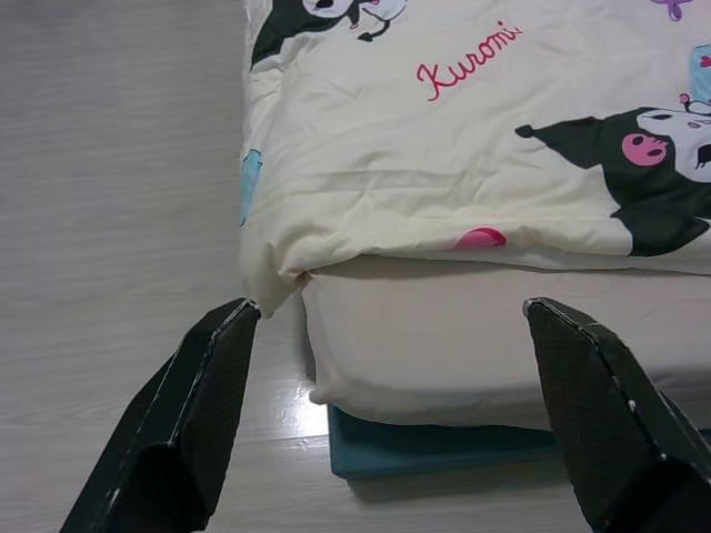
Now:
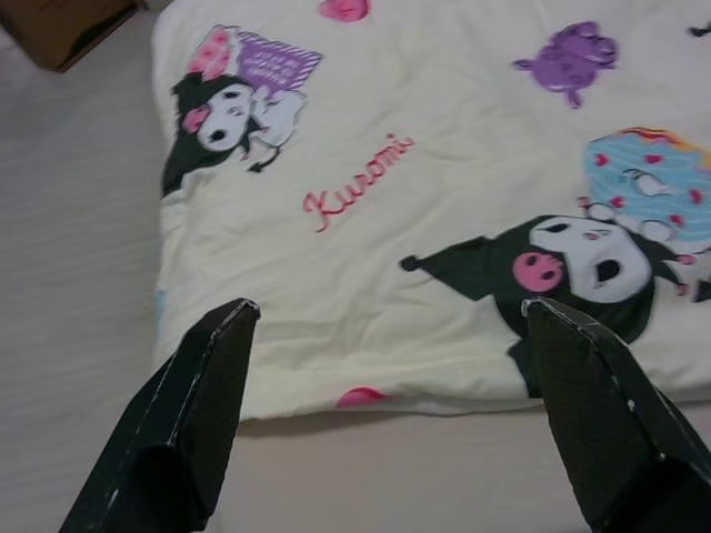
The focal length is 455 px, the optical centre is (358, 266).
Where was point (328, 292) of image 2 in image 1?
[444, 150]
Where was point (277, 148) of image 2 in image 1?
[386, 21]
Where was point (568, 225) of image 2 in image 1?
[670, 116]
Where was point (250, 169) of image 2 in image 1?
[359, 37]
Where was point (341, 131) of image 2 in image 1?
[452, 13]
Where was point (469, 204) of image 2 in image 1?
[577, 90]
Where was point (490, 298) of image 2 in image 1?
[599, 167]
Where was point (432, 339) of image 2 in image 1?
[545, 197]
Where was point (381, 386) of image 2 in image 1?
[502, 229]
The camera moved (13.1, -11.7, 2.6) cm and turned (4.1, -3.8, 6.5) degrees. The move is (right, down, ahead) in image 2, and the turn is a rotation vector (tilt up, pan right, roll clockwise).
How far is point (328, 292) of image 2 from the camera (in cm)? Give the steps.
Match in image 1: (444, 150)
Lens distortion: small
With the camera's turn undone = (444, 150) rotated by (-4.1, 3.8, -6.5) degrees = (462, 172)
Parallax in x = 462 - 328 = 134 px
Pixels from centre = 462 - 358 = 104 px
Depth = (focal length * move right - pixels from centre * move ahead) / parallax = (455 * 13.1 - 104 * 2.6) / 134 = (5960.5 - 270.4) / 134 = 5690.1 / 134 = 42.5 cm
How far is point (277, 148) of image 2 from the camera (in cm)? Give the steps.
Match in image 1: (386, 21)
Lens distortion: small
With the camera's turn undone = (386, 21) rotated by (-4.1, 3.8, -6.5) degrees = (390, 57)
Parallax in x = 390 - 277 = 113 px
Pixels from centre = 390 - 358 = 32 px
Depth = (focal length * move right - pixels from centre * move ahead) / parallax = (455 * 13.1 - 32 * 2.6) / 113 = (5960.5 - 83.2) / 113 = 5877.3 / 113 = 52.0 cm
